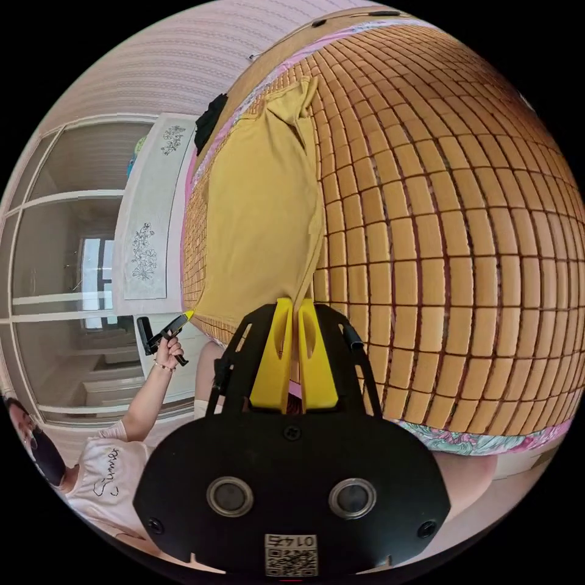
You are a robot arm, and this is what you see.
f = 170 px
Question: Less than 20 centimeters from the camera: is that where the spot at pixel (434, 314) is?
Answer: yes

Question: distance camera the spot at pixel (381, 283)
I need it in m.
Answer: 0.142 meters

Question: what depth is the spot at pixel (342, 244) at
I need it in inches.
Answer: 6.6 inches

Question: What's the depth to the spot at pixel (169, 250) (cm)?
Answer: 103.9 centimeters

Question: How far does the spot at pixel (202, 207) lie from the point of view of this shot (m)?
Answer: 0.609 meters

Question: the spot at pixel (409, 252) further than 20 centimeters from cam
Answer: no

